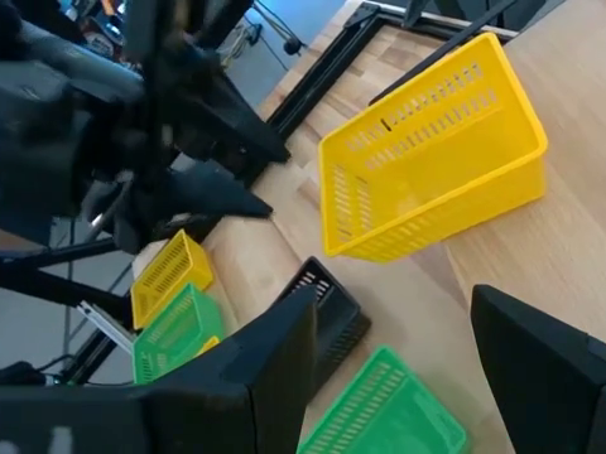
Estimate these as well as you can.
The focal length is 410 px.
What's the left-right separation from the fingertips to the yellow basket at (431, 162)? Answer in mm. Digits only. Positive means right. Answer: +45
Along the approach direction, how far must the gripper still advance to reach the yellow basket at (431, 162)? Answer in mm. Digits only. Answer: 234
